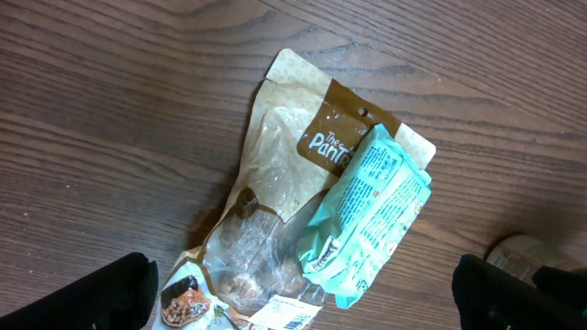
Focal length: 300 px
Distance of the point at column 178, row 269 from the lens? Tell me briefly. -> Approximately 217mm.
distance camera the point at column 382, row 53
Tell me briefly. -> That's 225mm.
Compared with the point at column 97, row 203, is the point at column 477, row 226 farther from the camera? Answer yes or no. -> yes
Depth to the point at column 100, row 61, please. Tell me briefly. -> The camera is 198mm from the point at column 100, row 61.
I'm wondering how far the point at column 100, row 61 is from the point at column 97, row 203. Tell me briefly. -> ~104mm
